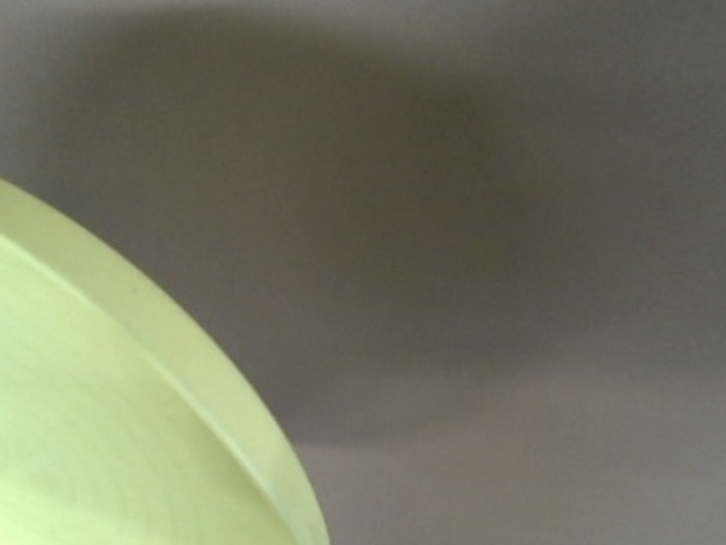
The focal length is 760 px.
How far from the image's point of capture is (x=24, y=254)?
11.7cm

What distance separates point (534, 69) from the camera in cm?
23.2

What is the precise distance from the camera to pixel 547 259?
0.876 ft

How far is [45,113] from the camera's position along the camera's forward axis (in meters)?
0.275

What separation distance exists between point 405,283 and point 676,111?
0.358ft

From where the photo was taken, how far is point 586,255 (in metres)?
0.263

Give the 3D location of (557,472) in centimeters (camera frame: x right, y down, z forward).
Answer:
(8.6, 8.9, 32.6)

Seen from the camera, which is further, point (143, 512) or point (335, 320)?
point (335, 320)

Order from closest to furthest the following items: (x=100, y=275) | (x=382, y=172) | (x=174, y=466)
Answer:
(x=100, y=275)
(x=174, y=466)
(x=382, y=172)

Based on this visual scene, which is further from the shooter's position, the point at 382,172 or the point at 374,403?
the point at 374,403

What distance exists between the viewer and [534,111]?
0.239m

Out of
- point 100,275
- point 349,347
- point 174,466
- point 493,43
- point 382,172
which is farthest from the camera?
point 349,347

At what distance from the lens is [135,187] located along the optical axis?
0.285m

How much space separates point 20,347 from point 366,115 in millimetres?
135

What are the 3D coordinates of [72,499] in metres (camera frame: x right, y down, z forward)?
(-0.071, 0.056, 0.182)

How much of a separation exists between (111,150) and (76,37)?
1.56 inches

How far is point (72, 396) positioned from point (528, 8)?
0.162m

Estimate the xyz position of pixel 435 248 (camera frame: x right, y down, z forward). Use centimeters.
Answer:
(2.6, -0.8, 27.3)

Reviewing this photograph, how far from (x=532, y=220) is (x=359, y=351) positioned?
9.1cm

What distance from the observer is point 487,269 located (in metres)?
0.274

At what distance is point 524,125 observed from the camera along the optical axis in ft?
0.793

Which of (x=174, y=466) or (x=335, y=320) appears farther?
(x=335, y=320)

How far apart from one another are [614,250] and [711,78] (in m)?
0.063
